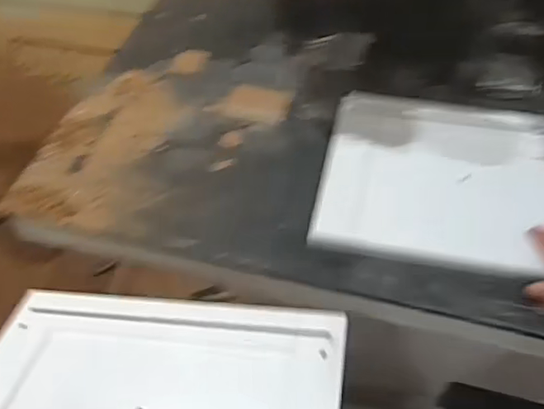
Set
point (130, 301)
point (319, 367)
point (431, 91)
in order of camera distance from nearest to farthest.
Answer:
point (319, 367)
point (130, 301)
point (431, 91)

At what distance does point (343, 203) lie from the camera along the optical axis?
0.581m

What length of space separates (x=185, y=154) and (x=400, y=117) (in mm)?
247

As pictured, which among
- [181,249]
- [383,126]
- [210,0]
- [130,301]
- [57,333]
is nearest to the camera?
[57,333]

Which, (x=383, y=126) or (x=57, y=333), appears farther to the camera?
(x=383, y=126)

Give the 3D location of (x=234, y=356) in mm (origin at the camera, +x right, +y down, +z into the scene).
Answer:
(-31, 124, 445)

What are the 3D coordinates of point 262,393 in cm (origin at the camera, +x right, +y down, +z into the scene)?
(-0.8, 14.4, 41.3)

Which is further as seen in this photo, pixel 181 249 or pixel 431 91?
pixel 431 91

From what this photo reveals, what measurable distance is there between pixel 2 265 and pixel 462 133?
1.240 metres

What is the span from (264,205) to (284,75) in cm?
20.3

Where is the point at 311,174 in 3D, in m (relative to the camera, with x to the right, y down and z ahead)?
(0.042, -0.031, 0.601)

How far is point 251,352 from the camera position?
446 mm

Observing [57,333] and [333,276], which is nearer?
[57,333]

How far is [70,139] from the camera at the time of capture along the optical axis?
2.192 ft

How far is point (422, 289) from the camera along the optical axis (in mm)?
517

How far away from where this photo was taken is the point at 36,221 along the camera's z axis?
1.906 feet

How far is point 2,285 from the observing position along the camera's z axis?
138.5 centimetres

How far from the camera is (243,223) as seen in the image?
0.580 m

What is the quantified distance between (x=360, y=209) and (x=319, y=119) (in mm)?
132

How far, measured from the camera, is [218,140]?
2.145 ft

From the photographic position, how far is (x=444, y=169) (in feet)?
1.985

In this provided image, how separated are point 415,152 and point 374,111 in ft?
0.236

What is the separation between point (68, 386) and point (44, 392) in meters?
0.019
